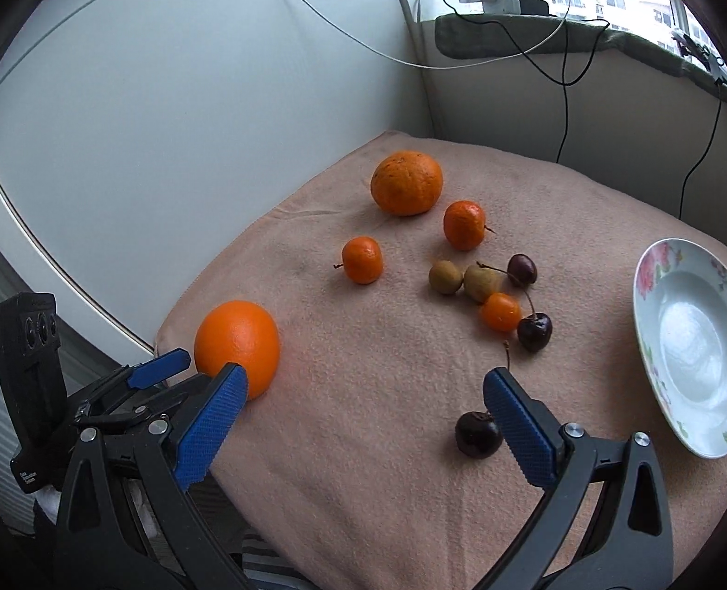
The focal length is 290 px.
### How much farther into the scene does the surface at (282, 420) lie than the towel near (361, 481)? (Unit: centimeters) Just the number.
3.9

### From this vantage point, how far off is the cherry near (477, 435)? (Unit: centimeters) Just the number.
12.4

### What's the camera's distance to the surface at (217, 232)? (Unit: centimeters) Just the number.
30.2

### Range to the surface at (251, 330)? (Unit: centimeters) Just the number.
18.1

### What's farther from the viewpoint: the surface at (320, 191) or the surface at (413, 361)?
surface at (320, 191)

### Pick the nearer of the surface at (175, 371) and the surface at (180, 259).
surface at (175, 371)

### How far is the surface at (282, 420) located from the cherry near (477, 435)? (Unit: centimeters) Just the number.
12.7

